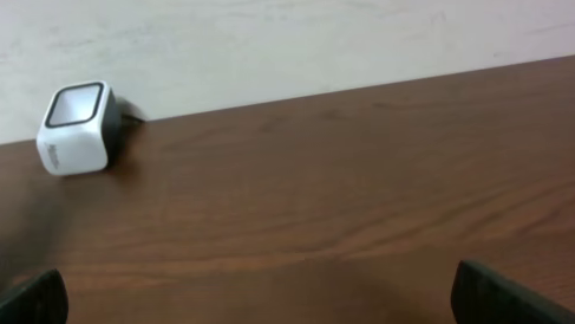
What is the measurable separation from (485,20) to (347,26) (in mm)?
197

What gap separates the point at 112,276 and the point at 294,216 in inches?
6.76

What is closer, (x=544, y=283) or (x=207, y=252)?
(x=544, y=283)

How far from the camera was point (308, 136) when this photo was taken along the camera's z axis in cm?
49.2

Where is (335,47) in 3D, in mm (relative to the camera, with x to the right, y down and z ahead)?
(70, -166, 566)

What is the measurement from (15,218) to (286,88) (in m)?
0.400

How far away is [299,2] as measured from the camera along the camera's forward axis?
0.528 metres

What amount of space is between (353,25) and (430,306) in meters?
0.406

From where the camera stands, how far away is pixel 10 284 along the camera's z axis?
1.073 feet

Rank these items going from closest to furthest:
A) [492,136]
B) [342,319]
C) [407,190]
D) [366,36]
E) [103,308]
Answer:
[342,319] < [103,308] < [407,190] < [492,136] < [366,36]

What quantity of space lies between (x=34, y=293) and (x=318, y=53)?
0.533 meters

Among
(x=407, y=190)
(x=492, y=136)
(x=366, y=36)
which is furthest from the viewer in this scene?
(x=366, y=36)

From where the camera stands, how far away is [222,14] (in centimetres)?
52.7

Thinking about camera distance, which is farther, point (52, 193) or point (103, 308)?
point (52, 193)

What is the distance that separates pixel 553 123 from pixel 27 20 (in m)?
0.681

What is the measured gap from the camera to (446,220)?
0.339m

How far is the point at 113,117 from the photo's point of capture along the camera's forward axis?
519 mm

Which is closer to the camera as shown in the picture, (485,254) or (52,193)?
(485,254)

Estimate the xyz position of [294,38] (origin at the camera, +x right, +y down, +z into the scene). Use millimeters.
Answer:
(9, -178, 553)

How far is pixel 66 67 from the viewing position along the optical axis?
54.3 cm

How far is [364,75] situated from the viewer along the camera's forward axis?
592 millimetres

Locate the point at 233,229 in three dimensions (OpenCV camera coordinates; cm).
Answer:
(-5.2, 6.4, 35.9)

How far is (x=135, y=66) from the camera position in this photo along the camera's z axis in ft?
1.811
